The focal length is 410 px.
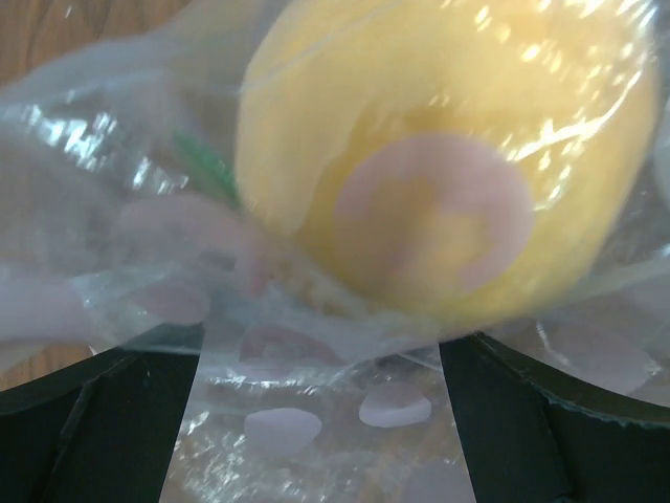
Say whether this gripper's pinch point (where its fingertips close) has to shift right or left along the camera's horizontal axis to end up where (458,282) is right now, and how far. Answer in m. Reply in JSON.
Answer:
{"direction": "right", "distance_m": 0.042}

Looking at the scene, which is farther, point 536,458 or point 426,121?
point 426,121

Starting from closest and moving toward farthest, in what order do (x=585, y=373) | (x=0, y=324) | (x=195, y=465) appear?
1. (x=585, y=373)
2. (x=0, y=324)
3. (x=195, y=465)

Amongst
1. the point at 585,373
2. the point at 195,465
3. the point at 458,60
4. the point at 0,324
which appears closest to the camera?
the point at 458,60

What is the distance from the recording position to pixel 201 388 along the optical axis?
0.18 m

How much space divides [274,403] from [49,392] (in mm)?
118

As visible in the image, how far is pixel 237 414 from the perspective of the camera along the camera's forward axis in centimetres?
18.5

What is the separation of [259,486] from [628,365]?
6.82 inches

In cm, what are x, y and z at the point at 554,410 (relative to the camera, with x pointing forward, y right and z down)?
(7.0, 3.7, 2.7)

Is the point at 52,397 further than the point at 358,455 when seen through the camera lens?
No

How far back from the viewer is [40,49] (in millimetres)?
122

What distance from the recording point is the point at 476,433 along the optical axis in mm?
108

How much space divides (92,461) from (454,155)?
0.11 m

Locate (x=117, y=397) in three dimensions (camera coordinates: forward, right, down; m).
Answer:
(0.091, -0.051, 0.032)

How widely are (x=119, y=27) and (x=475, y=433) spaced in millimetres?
153

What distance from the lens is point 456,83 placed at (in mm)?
103

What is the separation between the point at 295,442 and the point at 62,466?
0.13 metres

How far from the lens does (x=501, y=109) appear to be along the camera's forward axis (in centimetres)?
10.5

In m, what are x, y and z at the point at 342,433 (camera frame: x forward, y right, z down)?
(0.189, 0.000, 0.083)

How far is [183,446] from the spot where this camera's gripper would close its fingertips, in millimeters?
101

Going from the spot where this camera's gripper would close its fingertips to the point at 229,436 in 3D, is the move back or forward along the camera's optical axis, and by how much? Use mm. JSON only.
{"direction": "forward", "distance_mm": 40}

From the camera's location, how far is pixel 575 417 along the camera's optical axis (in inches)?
2.52

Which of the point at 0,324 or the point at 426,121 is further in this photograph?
the point at 0,324

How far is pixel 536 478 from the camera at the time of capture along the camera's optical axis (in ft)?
0.25

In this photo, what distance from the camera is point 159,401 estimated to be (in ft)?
0.37

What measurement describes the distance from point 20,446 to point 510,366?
0.10 metres

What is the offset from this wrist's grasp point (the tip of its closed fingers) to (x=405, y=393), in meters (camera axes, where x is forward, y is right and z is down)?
(0.026, 0.036, 0.035)
